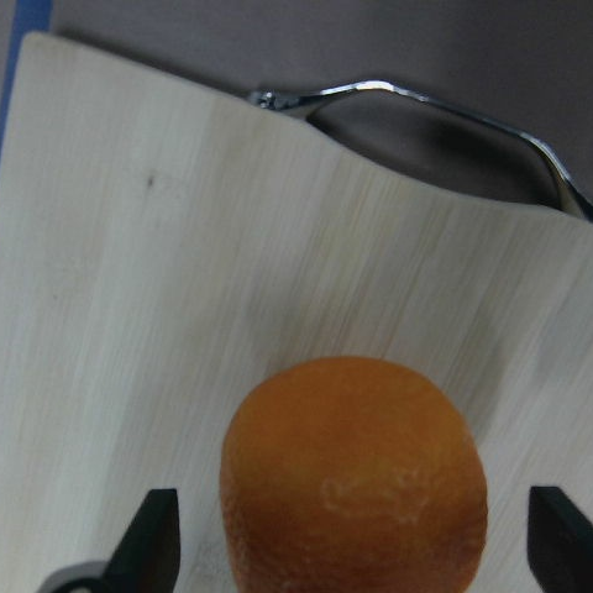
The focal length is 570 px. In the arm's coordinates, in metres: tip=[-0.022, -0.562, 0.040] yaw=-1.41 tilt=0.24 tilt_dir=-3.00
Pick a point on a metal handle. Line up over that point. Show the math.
Metal handle: at (376, 85)
Going straight down, the gripper lands at: (341, 446)
Error right in the image ≈ 0.009 m
Error up in the image ≈ 0.111 m
Image right, in the arm's axes = (cos(yaw), sin(yaw)) = (cos(-1.41), sin(-1.41)) = (0.160, -0.987)
Image up, in the arm's axes = (-sin(yaw), cos(yaw)) = (0.987, 0.160)
Move = error right · image right + error up · image up = 0.009 · (0.160, -0.987) + 0.111 · (0.987, 0.160) = (0.111, 0.009) m
Target = tip + move = (-0.022, -0.562) + (0.111, 0.009) = (0.089, -0.553) m
Length of the move = √(0.111² + 0.009²) = 0.111 m
Lined up to begin with (within 0.02 m)? 0.111 ≥ 0.02, so no
